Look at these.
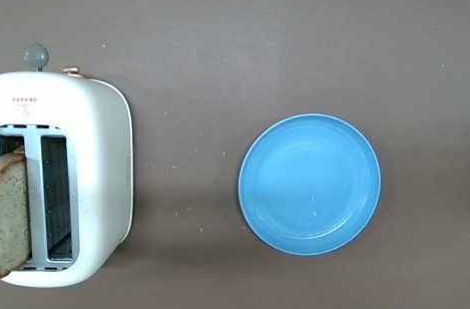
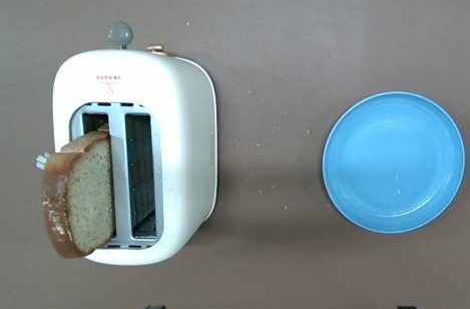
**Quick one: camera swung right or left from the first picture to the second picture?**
Left

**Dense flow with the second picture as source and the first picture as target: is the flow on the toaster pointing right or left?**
Left

